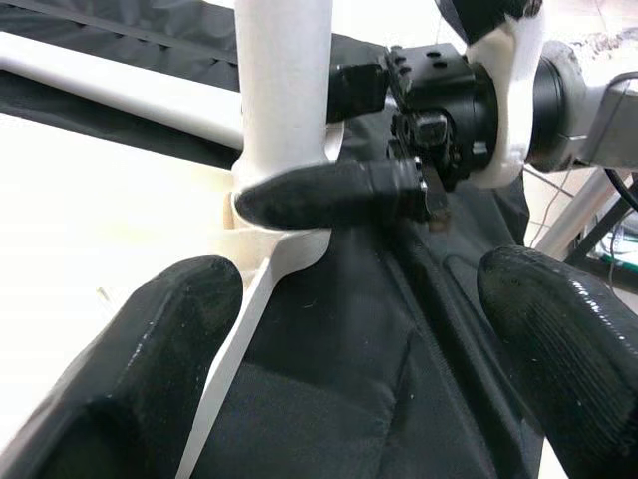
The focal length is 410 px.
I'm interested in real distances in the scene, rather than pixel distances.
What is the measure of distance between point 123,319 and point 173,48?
0.333 metres

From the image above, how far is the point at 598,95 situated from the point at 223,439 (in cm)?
19.5

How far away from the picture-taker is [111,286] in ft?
0.600

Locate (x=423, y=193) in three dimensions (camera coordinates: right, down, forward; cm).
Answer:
(3.9, -1.8, 15.6)

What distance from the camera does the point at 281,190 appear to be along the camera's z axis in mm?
158

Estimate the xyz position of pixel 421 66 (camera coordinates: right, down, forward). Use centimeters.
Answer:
(4.0, -7.0, 16.5)

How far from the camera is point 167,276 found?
7.8cm

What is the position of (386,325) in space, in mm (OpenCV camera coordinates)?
(31, 42, 197)

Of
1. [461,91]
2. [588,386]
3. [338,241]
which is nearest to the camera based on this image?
[588,386]

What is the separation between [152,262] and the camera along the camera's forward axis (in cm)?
18.9

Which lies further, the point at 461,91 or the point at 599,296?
the point at 461,91

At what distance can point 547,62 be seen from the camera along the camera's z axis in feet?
0.528

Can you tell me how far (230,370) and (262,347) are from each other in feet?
0.069

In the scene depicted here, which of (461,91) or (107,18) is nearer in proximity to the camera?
(461,91)

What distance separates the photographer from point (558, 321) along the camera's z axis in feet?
0.226

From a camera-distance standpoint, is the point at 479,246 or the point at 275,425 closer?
the point at 275,425

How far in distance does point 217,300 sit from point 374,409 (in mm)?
109

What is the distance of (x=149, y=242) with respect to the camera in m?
0.200

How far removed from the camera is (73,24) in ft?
1.170

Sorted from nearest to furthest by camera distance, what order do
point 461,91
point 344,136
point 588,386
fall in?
point 588,386 → point 461,91 → point 344,136

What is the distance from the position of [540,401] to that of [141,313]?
2.85 inches

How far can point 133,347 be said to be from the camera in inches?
2.38
